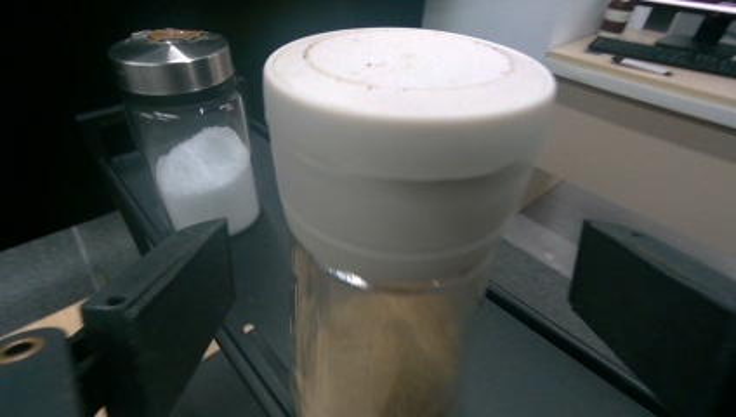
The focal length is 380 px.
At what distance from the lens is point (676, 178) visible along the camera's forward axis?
110.4cm

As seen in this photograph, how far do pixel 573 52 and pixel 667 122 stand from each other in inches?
13.34

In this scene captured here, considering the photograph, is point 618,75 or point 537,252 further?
point 537,252

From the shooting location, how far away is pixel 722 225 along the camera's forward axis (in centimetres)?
106.4

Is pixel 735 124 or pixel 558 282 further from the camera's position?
pixel 558 282

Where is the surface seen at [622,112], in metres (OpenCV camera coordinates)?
(0.774, -0.292, 1.138)

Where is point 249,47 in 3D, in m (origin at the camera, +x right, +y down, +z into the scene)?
(-0.367, -0.498, 1.168)

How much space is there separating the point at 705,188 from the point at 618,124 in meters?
0.29

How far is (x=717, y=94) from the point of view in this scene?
3.164 feet

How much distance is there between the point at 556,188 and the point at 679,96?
898mm

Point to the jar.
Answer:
(403,216)

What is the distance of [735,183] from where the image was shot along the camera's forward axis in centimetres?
101.2

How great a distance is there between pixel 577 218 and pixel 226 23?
159.7 centimetres

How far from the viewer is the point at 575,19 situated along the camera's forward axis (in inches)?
47.41

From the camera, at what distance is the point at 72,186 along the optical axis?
3.679 ft

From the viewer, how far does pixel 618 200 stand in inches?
49.07

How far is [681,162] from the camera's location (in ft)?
3.55

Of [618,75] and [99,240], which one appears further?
[99,240]
